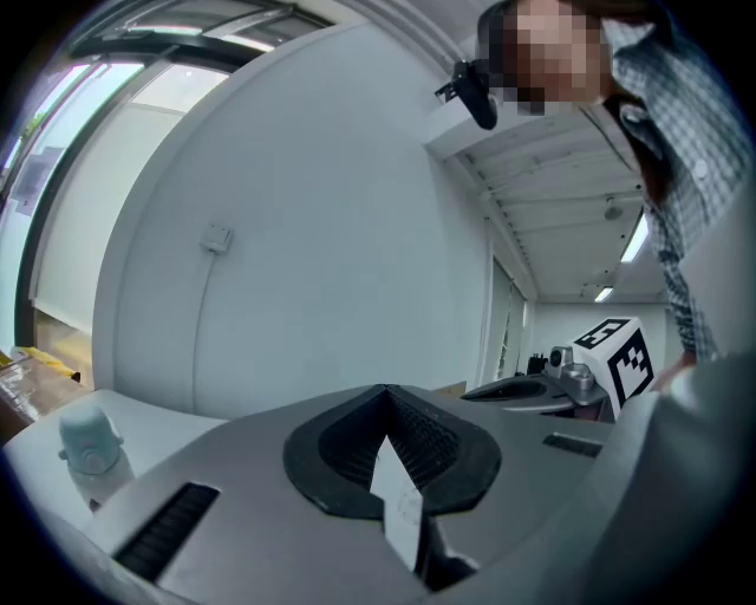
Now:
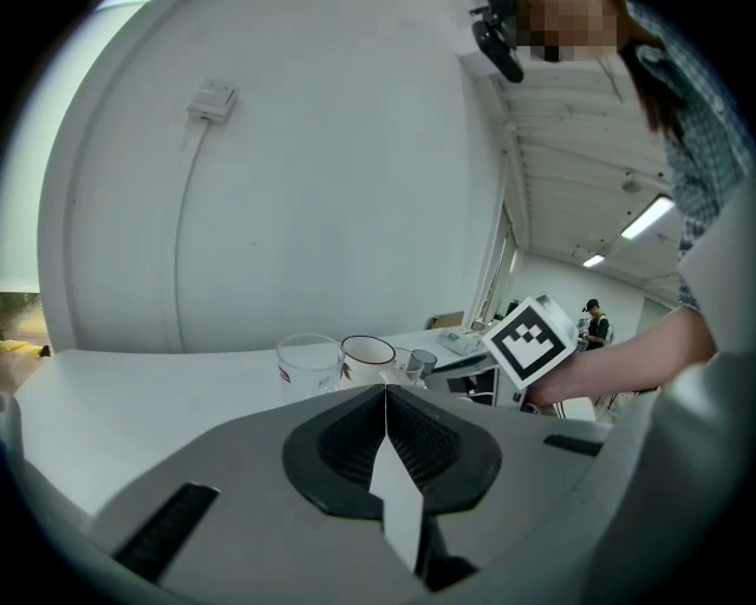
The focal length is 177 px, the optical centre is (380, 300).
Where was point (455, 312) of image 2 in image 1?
[454, 384]
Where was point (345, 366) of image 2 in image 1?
hidden
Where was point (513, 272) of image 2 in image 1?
[526, 325]
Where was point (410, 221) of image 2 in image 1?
[385, 311]
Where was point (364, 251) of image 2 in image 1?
[340, 343]
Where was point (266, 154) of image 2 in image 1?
[257, 278]
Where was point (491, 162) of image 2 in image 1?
[473, 232]
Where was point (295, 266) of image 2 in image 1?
[281, 359]
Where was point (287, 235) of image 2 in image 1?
[274, 337]
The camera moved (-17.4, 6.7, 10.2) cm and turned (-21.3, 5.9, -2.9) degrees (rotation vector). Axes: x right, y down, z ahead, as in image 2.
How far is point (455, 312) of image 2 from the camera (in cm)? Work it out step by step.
Same point in image 1: (454, 384)
Lens distortion: too large to triangulate
Depth ~ 130.4 cm
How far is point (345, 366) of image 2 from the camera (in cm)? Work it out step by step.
Same point in image 1: hidden, so can't triangulate
Depth ~ 21.9 cm
